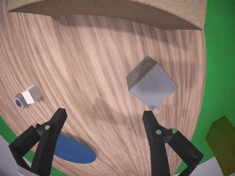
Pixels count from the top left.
Measured from the camera, the farther of point x=73, y=69 and the block near x=150, y=83 is point x=73, y=69.
In this image, the depth of point x=65, y=37 is roughly 12.4 centimetres.
Point x=112, y=67 sits 14.5 centimetres from the camera.
The distance separating the plate near x=73, y=151 and the nut near x=21, y=101 is roughly 19.9 centimetres.
